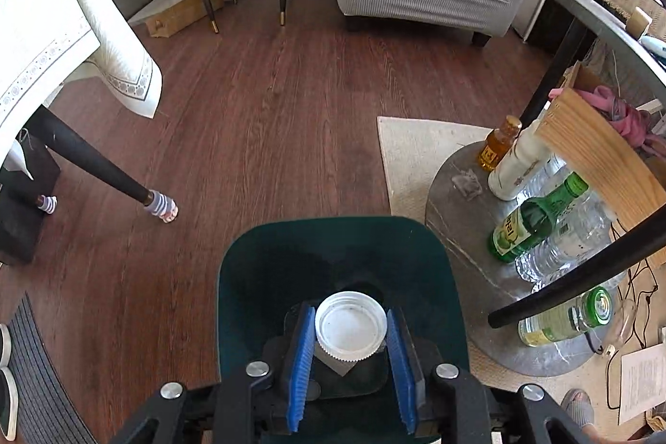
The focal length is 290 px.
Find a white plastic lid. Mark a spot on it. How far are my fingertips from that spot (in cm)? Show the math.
Where the fingertips would meet: pixel (349, 316), depth ≈ 13.1 cm
White plastic lid: pixel (351, 323), depth ≈ 12.4 cm
Forward = object depth - fingertip depth = 12.4 - 13.1 = -0.7 cm
Right of the fingertips ≈ 0.1 cm
Down from the fingertips ≈ 0.1 cm
Total distance = √(forward² + right² + down²) = √((-0.7)² + 0.1² + 0.1²) = 0.7 cm
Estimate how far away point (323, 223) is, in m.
0.28
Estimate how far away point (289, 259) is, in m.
0.35
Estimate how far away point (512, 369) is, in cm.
37.2
